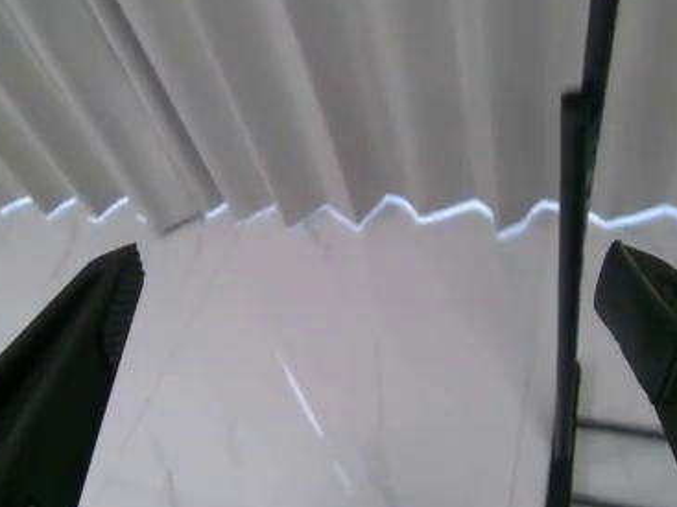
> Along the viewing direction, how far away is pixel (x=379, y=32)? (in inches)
~45.6 inches
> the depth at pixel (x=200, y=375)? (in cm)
~129.9 centimeters
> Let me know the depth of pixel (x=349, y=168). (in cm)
~140.4 centimeters
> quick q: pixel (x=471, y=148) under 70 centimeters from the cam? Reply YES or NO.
NO
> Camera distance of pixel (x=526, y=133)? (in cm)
~125.6 centimeters
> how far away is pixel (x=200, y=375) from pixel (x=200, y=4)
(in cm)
~76.2 centimeters
